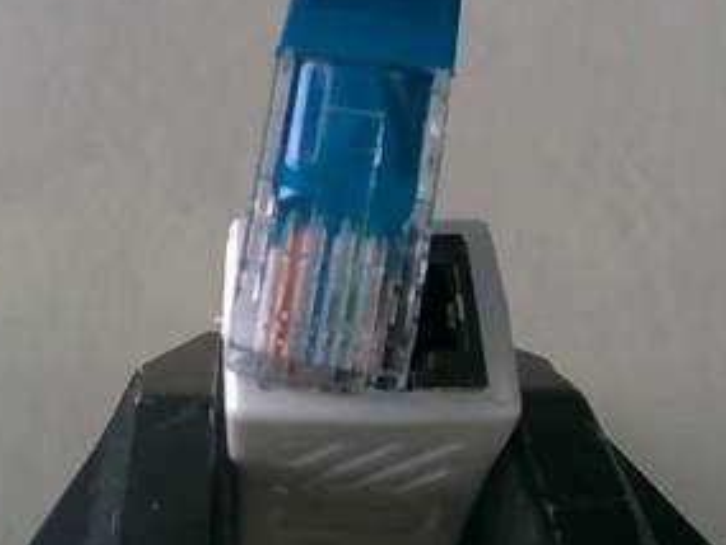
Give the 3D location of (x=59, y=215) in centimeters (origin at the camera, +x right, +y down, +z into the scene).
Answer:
(-3.7, -0.7, 11.9)

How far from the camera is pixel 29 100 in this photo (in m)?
0.128

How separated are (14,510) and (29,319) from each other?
0.91 inches

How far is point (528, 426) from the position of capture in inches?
2.93

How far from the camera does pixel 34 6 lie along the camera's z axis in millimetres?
137

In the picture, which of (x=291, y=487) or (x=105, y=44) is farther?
(x=105, y=44)

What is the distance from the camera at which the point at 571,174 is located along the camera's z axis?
144 mm

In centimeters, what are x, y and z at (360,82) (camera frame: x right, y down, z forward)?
(0.0, -1.3, 7.1)

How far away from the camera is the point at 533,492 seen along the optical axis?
0.069 m

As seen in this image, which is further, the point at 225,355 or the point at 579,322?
the point at 579,322

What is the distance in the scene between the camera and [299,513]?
0.250 feet

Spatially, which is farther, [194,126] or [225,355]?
[194,126]

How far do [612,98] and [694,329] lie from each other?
0.041 metres

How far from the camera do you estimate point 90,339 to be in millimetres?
111

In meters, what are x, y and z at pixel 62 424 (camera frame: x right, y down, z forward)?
(-0.032, 0.016, 0.103)

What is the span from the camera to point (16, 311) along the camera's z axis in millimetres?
110

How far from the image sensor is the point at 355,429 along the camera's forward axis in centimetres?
7.0

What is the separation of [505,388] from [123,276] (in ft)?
0.192
